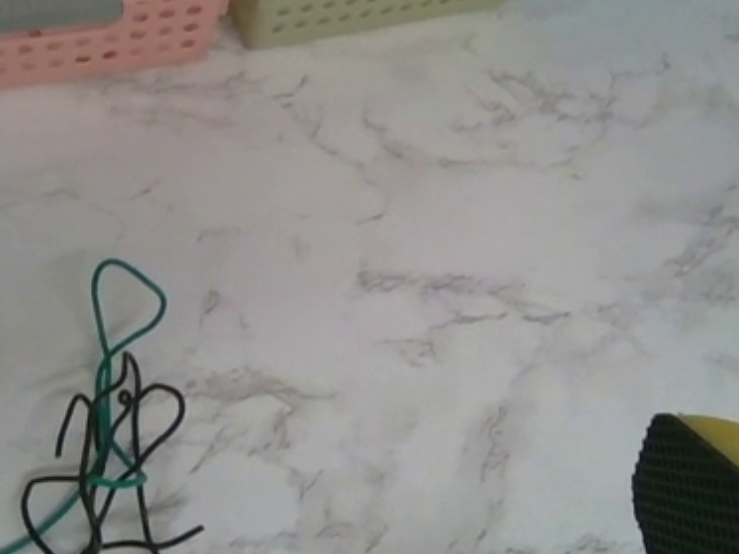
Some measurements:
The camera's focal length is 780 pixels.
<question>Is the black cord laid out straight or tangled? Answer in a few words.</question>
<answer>Tangled</answer>
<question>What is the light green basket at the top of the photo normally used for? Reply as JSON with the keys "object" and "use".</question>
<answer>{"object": "light green basket", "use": "storing and organizing small items"}</answer>
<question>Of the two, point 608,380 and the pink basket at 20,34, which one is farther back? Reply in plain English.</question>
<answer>Of point 608,380 and the pink basket at 20,34, the one with the larger depth is point 608,380.</answer>
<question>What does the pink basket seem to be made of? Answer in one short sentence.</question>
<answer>It seems to be made of plastic.</answer>
